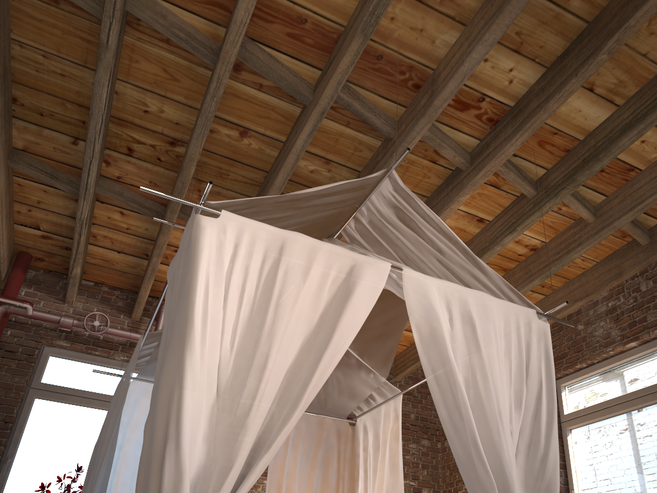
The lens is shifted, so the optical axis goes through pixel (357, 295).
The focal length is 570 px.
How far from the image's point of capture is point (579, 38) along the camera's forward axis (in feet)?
10.3

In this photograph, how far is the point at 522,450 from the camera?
2.52m

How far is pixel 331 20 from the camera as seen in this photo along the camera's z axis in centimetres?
312

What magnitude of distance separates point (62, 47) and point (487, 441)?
3.21 meters

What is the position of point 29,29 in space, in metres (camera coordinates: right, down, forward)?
(-1.87, -1.51, 3.21)

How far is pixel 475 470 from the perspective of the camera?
2.34 m

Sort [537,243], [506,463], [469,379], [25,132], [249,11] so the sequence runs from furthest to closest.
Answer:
[537,243] > [25,132] > [249,11] > [469,379] > [506,463]

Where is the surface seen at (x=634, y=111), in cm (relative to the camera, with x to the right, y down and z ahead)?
(168, -112, 343)

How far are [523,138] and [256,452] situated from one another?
2.50 meters

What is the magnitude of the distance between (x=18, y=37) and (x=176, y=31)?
982mm

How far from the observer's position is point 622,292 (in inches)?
185

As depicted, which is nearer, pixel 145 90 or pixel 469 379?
pixel 469 379

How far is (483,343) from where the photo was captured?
258 cm

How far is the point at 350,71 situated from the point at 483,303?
1.47 m

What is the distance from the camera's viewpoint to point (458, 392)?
240 cm

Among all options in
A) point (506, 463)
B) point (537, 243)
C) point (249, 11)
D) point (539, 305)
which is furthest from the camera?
point (539, 305)

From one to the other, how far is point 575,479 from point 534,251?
195cm

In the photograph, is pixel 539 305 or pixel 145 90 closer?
pixel 145 90

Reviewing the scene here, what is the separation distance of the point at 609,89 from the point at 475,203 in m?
1.23

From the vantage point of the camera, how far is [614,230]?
4177 mm

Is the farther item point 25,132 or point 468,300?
point 25,132

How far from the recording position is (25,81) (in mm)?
3512

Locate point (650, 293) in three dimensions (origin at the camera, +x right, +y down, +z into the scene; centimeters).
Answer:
(231, -2, 446)
